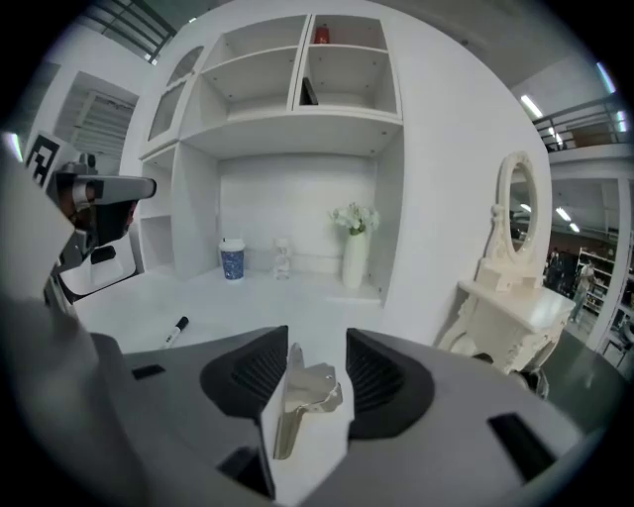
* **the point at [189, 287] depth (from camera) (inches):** 15.8
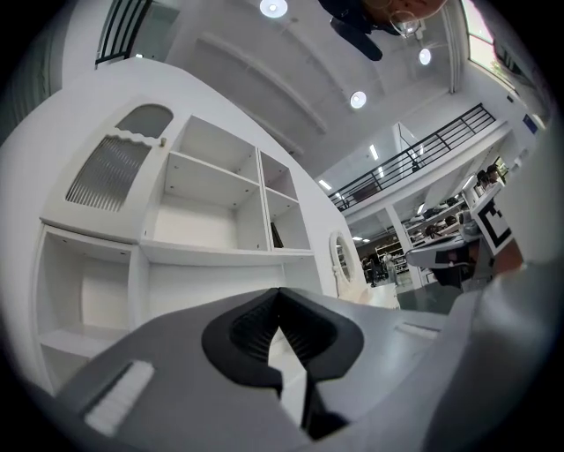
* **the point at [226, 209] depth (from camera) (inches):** 27.5
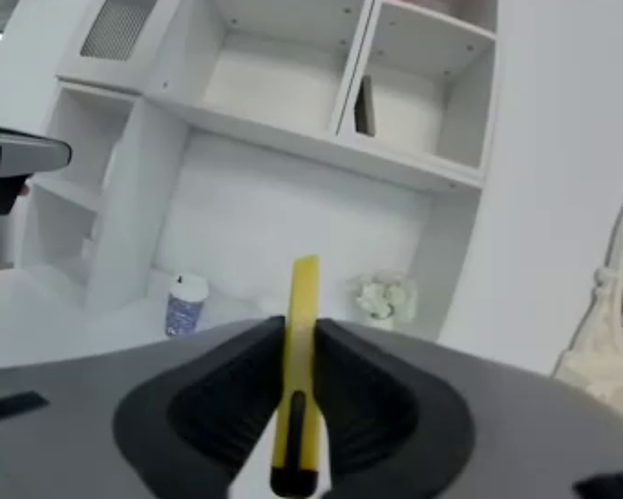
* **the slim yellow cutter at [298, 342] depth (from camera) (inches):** 4.4
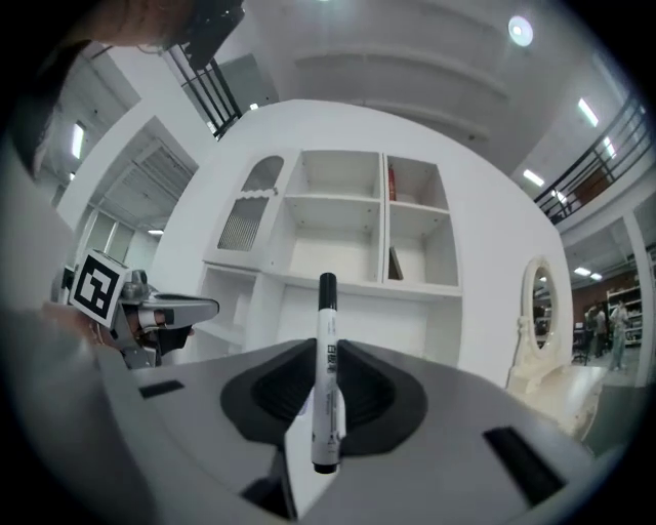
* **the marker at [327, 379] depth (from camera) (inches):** 3.7
